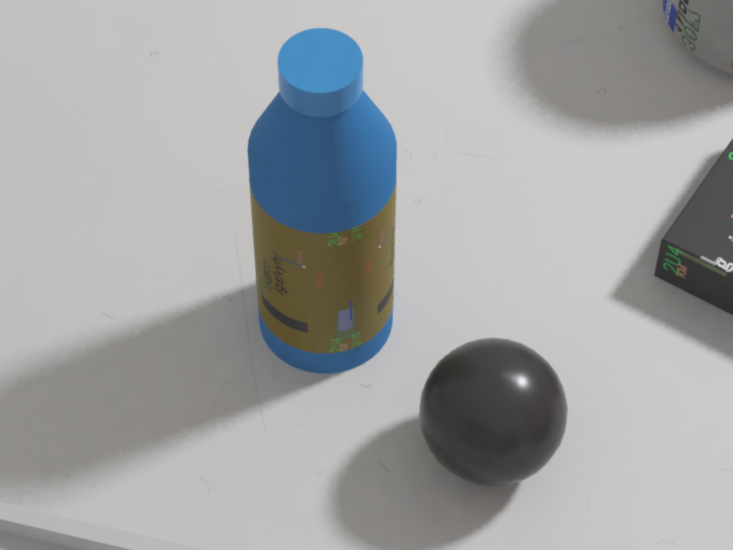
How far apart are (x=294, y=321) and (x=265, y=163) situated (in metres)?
0.086

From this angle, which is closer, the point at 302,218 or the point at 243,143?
the point at 302,218

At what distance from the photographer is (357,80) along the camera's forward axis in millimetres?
741

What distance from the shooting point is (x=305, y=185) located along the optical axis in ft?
2.504

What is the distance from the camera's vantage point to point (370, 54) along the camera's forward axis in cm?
95.6

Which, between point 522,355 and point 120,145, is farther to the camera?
point 120,145

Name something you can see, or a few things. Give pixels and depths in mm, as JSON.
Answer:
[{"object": "ball", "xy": [493, 412], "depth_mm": 786}]

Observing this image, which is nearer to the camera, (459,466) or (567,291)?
(459,466)

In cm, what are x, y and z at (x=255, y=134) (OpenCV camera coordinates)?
(-4.1, -5.1, 77.8)

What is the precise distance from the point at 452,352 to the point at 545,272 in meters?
0.093

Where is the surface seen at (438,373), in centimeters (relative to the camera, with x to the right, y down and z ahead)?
(2.7, 3.7, 80.4)

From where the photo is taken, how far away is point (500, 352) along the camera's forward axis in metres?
0.799

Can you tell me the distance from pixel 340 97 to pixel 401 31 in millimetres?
231

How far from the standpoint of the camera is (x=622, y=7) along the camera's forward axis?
97.3 cm

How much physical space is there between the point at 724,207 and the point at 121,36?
0.931 ft

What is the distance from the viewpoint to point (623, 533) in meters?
0.817

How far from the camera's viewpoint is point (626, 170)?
0.919 m

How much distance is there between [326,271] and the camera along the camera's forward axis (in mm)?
800
